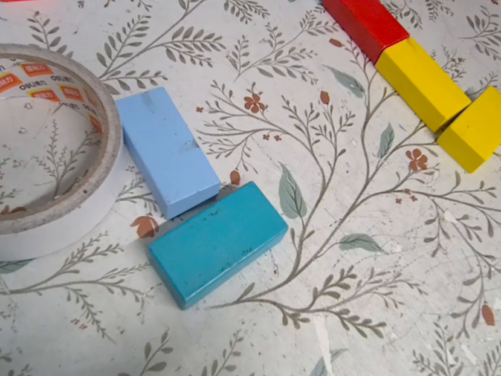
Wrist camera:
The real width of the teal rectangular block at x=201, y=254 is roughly 0.031m.
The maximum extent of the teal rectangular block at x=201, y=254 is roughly 0.060m.
